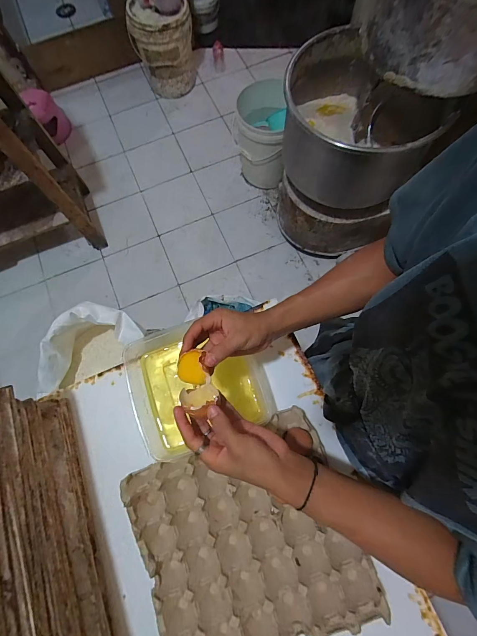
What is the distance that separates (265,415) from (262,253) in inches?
42.41

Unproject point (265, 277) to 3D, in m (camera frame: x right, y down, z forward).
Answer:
(0.127, -0.193, 1.453)

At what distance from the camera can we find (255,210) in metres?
1.544

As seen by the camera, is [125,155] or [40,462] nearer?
[40,462]

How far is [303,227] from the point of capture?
4.227 feet

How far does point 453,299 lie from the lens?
9.87 inches

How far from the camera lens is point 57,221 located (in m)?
1.369

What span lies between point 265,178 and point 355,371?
131.5cm

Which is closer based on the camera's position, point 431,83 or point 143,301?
point 431,83

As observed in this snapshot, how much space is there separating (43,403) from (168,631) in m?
0.392

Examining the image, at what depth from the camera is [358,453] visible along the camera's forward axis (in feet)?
1.476

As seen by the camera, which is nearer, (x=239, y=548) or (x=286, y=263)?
(x=239, y=548)

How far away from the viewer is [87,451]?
0.549 metres

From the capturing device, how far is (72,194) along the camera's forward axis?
1.423 meters

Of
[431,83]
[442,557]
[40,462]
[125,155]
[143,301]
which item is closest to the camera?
[442,557]

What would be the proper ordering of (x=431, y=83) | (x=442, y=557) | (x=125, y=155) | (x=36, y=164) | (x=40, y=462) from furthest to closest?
(x=125, y=155) → (x=36, y=164) → (x=431, y=83) → (x=40, y=462) → (x=442, y=557)

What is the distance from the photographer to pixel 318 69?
39.64 inches

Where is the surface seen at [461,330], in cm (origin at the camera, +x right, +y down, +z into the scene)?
(17.6, 1.0, 24.1)

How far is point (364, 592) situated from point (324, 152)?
993 mm

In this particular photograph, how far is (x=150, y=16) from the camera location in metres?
1.413

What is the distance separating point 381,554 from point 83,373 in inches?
35.50

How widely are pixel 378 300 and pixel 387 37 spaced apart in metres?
0.776

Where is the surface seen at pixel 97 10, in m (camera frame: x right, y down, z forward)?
(-0.859, -1.872, 1.871)
